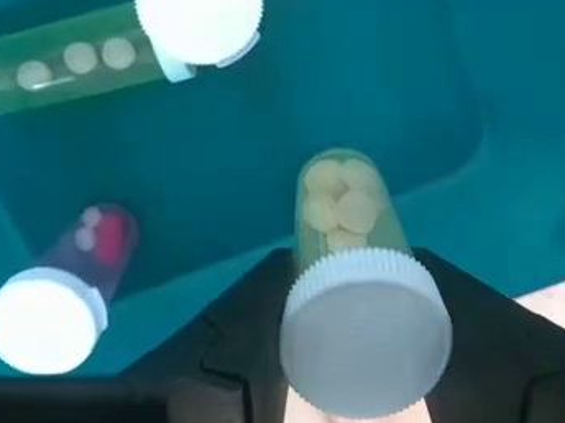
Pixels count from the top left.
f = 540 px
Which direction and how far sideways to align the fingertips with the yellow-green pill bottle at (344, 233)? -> Relative to the jaws, the side-to-side position of the yellow-green pill bottle at (344, 233) is 3 millimeters to the left.
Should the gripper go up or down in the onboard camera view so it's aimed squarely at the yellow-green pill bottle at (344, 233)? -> In the camera picture, the vertical way to aim at the yellow-green pill bottle at (344, 233) is up.
